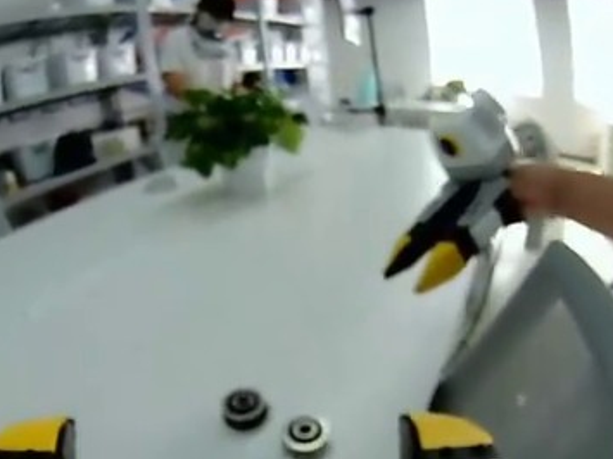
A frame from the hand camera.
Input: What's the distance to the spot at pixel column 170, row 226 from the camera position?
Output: About 80.1 cm from the camera.
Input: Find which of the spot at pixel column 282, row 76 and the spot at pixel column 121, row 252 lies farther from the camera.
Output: Probably the spot at pixel column 282, row 76.
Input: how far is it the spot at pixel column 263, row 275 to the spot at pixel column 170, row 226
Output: Close to 33.9 cm.
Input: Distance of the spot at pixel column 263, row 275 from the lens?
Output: Around 57.8 cm.
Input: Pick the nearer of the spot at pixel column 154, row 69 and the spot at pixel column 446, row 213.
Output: The spot at pixel column 446, row 213, by the look of it.
